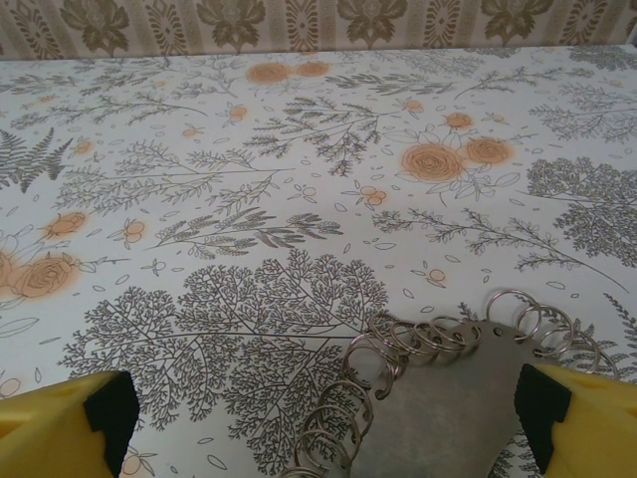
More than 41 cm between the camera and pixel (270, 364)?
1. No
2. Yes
1.
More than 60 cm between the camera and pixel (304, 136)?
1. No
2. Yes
1.
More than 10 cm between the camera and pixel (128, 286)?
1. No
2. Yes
2.
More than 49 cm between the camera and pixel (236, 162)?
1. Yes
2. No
2.
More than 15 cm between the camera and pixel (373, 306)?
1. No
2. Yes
2.
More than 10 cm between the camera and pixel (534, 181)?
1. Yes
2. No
1.
